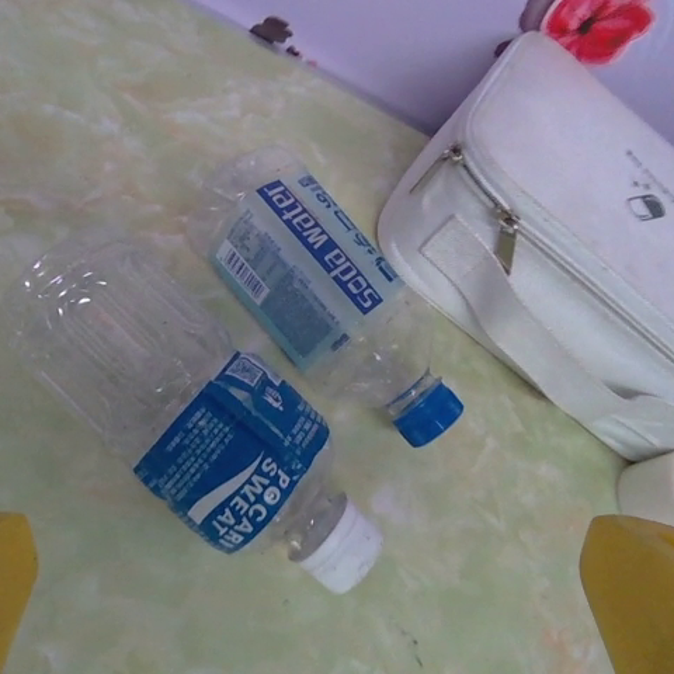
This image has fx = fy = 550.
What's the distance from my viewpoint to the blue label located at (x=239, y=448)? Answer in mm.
approx. 182 millimetres
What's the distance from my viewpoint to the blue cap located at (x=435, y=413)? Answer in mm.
approx. 254 millimetres
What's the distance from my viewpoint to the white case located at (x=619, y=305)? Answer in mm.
approx. 282 millimetres
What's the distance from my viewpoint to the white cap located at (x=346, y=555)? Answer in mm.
approx. 200 millimetres
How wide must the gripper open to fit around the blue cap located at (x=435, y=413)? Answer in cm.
approx. 1.8 centimetres
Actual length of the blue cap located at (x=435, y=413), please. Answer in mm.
approx. 30 millimetres
